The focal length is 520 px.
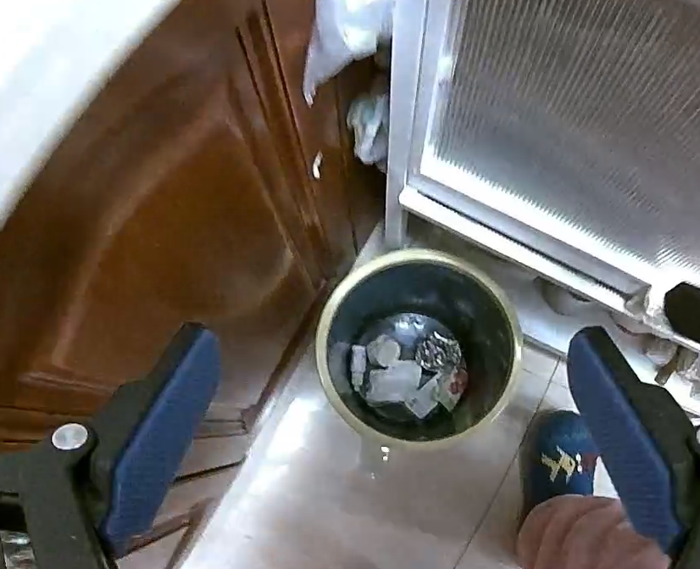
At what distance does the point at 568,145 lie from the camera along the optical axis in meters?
0.302

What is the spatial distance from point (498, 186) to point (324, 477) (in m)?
0.583

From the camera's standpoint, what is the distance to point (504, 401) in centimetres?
57.1

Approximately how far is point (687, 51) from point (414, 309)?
599 millimetres

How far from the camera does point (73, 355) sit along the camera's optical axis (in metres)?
0.243

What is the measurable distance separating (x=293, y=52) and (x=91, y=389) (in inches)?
9.06

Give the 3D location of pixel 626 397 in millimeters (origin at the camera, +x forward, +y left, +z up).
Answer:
(84, -49, -22)

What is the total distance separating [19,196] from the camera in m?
0.140

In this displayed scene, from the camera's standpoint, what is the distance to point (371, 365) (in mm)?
778

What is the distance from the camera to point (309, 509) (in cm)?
79.3

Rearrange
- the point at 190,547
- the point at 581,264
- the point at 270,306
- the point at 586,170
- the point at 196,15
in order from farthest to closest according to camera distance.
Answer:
the point at 190,547, the point at 270,306, the point at 581,264, the point at 586,170, the point at 196,15

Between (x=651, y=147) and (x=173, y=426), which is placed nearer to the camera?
(x=173, y=426)

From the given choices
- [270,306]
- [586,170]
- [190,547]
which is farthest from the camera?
[190,547]

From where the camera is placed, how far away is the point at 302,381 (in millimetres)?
831

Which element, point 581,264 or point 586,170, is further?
point 581,264

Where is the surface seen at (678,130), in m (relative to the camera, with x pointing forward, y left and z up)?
(0.229, -0.174, 0.076)

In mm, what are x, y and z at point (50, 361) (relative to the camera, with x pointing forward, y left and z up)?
(225, 146, -43)

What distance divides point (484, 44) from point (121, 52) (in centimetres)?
19.7

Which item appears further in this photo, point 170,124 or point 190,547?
point 190,547

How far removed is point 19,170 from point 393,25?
215 mm

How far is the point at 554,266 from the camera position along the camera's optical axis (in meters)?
0.435

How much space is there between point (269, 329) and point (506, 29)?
41.2 centimetres

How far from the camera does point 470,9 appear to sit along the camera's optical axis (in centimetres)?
23.7
